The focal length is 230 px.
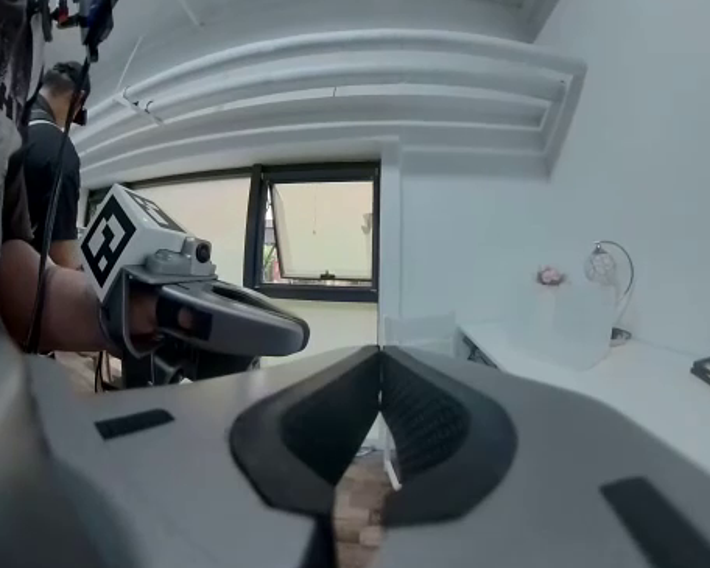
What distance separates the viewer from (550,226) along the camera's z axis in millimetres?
1066

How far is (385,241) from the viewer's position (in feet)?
3.93

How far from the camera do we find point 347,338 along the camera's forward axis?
154.3cm

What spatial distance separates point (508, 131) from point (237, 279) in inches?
82.90

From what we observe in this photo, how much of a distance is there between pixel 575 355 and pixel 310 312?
55.80 inches

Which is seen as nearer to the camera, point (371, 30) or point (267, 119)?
point (371, 30)

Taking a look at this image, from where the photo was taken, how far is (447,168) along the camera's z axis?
3.746ft

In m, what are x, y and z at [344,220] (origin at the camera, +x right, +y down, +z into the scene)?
(-0.078, -0.457, 1.656)

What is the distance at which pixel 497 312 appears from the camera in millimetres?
1165

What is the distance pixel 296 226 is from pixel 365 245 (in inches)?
21.50

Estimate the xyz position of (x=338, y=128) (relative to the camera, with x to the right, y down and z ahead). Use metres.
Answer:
(-0.112, -0.889, 1.170)

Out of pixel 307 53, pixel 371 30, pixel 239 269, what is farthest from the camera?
pixel 239 269

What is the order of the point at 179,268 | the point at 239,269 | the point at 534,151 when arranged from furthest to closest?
the point at 239,269 → the point at 534,151 → the point at 179,268

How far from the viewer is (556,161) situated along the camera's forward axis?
0.93 metres

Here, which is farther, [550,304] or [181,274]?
[550,304]

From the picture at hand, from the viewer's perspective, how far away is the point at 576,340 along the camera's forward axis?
2.267ft

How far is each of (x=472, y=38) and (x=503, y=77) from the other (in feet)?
1.01

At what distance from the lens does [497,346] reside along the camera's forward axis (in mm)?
845

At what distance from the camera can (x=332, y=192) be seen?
1615mm

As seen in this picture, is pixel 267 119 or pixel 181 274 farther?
pixel 267 119

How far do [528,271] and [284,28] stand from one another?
1.92m

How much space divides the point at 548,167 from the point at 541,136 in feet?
0.74

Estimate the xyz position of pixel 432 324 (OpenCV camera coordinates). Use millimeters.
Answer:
(369, 204, 1117)
